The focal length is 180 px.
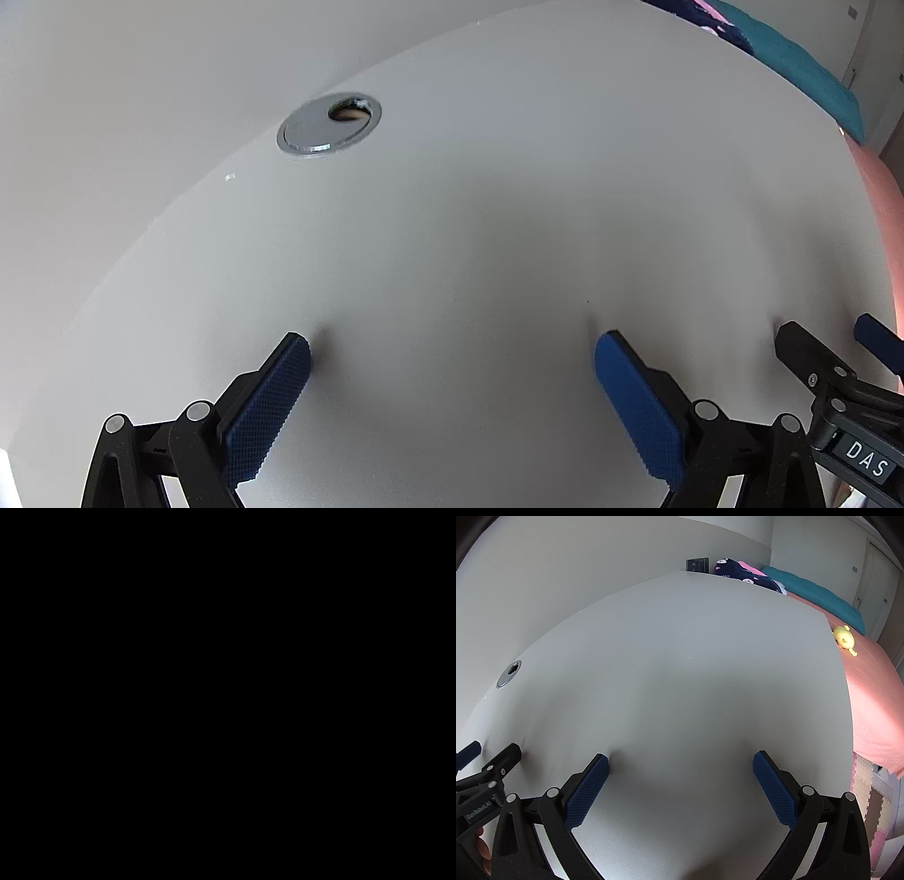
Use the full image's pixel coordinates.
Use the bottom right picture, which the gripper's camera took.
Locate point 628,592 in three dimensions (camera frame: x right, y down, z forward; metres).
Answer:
(-0.119, -0.246, 0.344)

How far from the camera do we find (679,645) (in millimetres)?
198

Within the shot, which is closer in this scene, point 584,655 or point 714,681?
point 714,681

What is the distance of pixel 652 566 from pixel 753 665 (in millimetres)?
450

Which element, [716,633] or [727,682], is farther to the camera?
[716,633]

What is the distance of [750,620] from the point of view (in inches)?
9.66

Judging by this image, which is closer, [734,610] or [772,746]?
[772,746]

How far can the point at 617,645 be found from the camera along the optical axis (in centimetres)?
20.3

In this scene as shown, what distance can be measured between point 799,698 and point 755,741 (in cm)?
7.4

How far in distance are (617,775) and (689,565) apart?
0.697 meters

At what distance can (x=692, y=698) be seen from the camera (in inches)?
5.89

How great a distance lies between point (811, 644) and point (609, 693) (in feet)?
0.978

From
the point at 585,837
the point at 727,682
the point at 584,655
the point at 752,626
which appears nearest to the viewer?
the point at 585,837

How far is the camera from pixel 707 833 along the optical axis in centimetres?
8.4

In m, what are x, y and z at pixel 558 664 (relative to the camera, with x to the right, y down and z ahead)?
(-0.162, -0.047, 0.190)

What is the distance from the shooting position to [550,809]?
0.047 m

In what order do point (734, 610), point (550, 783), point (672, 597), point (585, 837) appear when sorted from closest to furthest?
point (585, 837), point (550, 783), point (734, 610), point (672, 597)

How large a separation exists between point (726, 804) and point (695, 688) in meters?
0.099

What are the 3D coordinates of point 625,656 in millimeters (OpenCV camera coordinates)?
(-61, -48, 189)

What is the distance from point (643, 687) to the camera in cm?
15.8

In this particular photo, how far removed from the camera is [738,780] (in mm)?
105

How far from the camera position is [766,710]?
141 millimetres

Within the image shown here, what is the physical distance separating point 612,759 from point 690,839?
0.255ft
